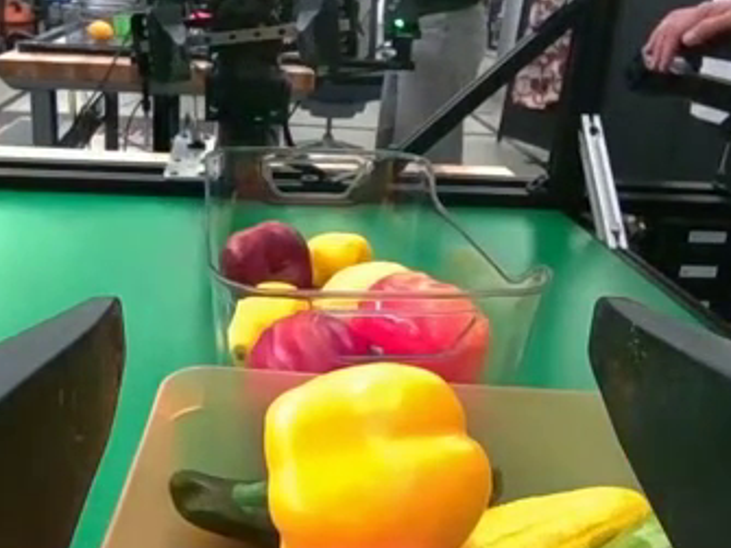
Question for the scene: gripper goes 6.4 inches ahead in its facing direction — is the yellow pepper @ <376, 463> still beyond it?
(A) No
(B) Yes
A
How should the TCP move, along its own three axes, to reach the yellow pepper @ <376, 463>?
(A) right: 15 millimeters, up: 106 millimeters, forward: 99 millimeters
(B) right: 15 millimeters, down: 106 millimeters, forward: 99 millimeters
B
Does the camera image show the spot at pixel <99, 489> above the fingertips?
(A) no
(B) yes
A
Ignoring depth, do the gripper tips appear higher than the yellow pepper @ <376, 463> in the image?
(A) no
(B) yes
B
